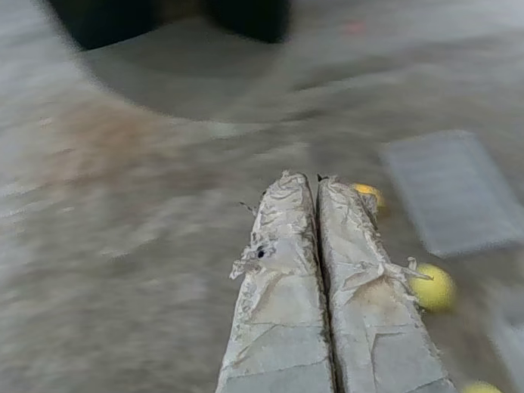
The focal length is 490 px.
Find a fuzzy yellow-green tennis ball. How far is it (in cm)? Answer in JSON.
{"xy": [435, 290], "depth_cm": 73.7}
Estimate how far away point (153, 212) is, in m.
0.940
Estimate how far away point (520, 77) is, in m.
1.098
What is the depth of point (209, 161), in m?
1.009
